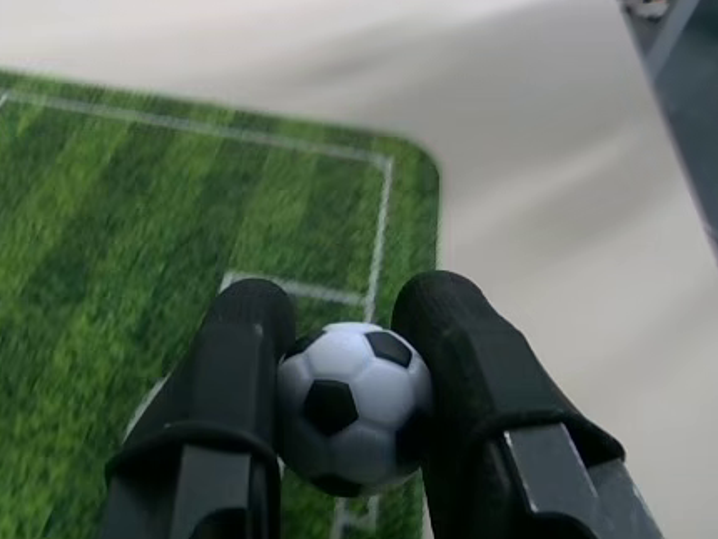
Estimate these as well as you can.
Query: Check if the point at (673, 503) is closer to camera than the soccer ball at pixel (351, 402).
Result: no
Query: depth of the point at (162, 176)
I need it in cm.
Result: About 16 cm.
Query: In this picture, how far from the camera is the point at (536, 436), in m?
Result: 0.07 m or so.
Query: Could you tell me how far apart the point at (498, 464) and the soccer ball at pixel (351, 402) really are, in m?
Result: My estimate is 0.02 m.
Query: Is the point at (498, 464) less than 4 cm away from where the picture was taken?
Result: no
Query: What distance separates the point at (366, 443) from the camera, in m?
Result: 0.08 m from the camera.
